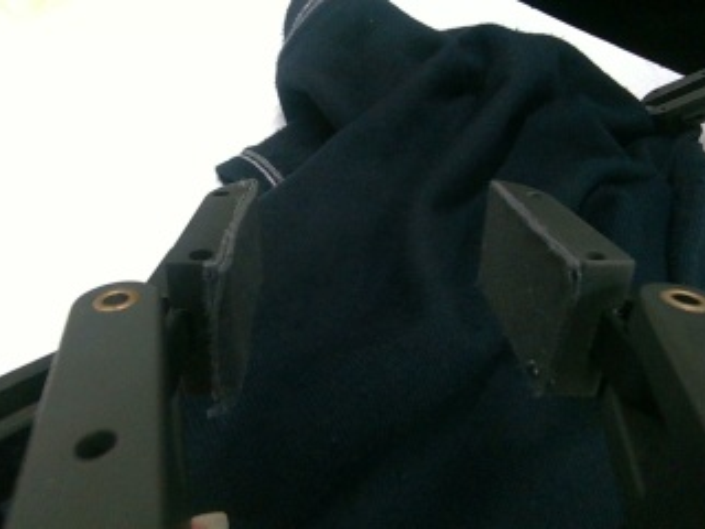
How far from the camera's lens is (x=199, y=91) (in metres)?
0.312

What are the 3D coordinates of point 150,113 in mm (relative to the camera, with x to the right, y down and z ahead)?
(-126, -94, 294)

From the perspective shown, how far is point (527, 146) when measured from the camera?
0.260 meters

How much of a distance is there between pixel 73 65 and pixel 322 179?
0.203 metres

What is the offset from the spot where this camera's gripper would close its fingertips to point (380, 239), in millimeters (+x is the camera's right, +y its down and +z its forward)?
(11, -7, 119)

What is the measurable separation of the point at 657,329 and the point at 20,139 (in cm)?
31.6

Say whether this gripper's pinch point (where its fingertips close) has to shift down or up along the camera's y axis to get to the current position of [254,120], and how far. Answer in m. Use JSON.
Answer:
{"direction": "up", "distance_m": 0.088}

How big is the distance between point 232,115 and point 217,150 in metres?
0.034

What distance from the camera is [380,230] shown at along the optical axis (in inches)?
9.03

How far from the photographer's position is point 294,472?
0.171 metres

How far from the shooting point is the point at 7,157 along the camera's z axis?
25.8 centimetres

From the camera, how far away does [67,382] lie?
61mm

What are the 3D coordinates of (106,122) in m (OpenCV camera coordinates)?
(-0.149, -0.086, 0.284)

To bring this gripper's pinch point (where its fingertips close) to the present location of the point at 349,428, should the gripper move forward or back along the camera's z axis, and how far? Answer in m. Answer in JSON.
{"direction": "forward", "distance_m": 0.067}

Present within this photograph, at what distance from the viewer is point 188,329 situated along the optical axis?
8.4 centimetres

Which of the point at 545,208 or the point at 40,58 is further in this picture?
the point at 40,58

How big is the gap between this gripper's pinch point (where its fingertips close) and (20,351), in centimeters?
17.7

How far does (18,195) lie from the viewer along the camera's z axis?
245 mm

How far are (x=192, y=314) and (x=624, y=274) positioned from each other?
0.074m

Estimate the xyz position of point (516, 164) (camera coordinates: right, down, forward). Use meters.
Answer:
(0.087, -0.053, 0.257)

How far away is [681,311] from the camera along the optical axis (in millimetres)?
73

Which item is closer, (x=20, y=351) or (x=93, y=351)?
(x=93, y=351)

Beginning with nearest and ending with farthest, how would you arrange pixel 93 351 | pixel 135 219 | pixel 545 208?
pixel 93 351, pixel 545 208, pixel 135 219

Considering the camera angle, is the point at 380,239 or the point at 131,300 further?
the point at 380,239

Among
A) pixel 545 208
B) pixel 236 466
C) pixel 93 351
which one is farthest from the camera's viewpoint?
pixel 236 466

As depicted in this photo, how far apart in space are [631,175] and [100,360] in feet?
0.917

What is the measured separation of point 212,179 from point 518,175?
0.169 m
